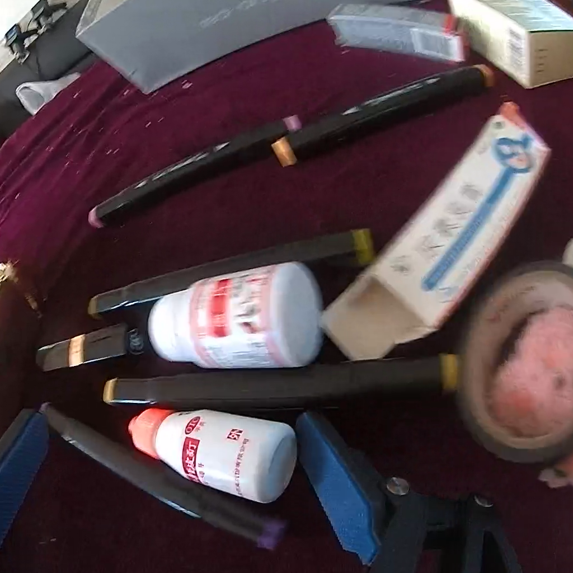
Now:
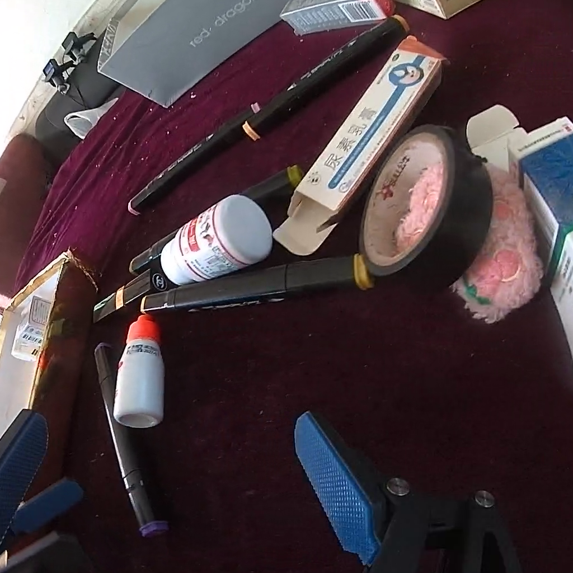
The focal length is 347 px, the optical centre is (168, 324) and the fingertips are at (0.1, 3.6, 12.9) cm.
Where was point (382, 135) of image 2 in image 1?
[493, 231]
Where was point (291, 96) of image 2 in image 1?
[345, 124]
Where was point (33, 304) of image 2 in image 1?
out of view
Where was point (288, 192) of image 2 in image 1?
[348, 265]
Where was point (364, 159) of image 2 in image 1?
[470, 260]
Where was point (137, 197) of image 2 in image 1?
[104, 206]
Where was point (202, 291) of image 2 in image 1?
[215, 388]
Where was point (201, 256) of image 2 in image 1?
[228, 346]
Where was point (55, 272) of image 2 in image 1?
out of view
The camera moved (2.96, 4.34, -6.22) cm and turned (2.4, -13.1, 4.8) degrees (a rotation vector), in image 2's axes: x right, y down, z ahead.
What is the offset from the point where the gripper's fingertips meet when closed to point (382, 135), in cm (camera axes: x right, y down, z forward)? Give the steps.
Match in image 1: (493, 231)
Lens distortion: too large to triangulate
Depth ≈ 11.4 cm
Right of the camera ≈ 9.4 cm
Down from the camera ≈ -8.3 cm
Offset = (right, down, depth) − fingertips = (9.4, -8.3, 11.4) − (0.1, 3.6, 12.9) = (9.3, -11.9, -1.5) cm
If I closed now, would that point be between the fingertips? no
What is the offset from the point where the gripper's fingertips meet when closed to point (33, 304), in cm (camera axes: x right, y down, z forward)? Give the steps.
Match in image 1: out of view, so can't triangulate
Depth ≈ 32.6 cm
Right of the camera ≈ -13.3 cm
Down from the camera ≈ -2.0 cm
Offset = (right, down, depth) − fingertips = (-13.3, -2.0, 32.6) − (0.1, 3.6, 12.9) = (-13.4, -5.6, 19.7) cm
If I closed now, would that point be between the fingertips? no
